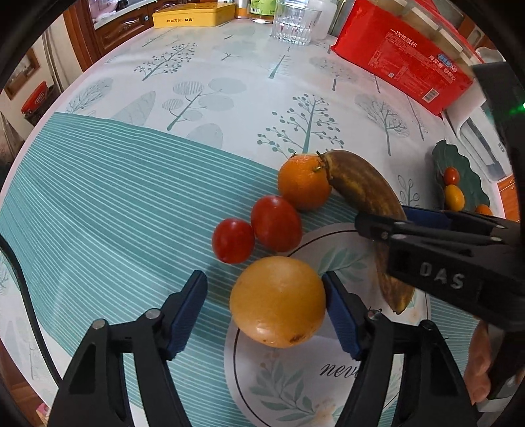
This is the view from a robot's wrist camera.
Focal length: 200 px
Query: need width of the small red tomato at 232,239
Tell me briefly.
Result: I'd say 2.5 centimetres.
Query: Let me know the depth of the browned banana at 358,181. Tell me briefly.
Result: 13.3 centimetres, roughly.
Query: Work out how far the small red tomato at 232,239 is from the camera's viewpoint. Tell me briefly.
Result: The camera is 11.6 centimetres from the small red tomato at 232,239.
